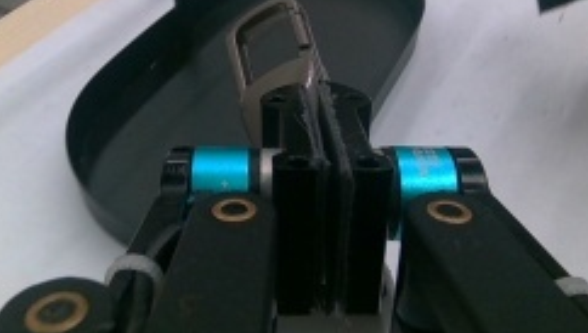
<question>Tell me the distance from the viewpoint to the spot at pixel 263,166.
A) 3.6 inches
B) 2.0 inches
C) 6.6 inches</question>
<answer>A) 3.6 inches</answer>
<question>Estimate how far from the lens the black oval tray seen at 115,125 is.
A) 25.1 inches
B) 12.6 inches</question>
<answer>B) 12.6 inches</answer>
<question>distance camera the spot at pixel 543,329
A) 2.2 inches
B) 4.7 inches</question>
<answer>A) 2.2 inches</answer>
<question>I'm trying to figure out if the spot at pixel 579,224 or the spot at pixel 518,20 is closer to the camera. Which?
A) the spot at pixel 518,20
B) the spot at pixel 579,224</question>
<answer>B) the spot at pixel 579,224</answer>
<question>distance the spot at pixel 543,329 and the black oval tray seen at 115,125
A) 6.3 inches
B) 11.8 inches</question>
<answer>B) 11.8 inches</answer>
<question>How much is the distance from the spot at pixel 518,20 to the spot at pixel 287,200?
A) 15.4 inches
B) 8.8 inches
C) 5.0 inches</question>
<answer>A) 15.4 inches</answer>
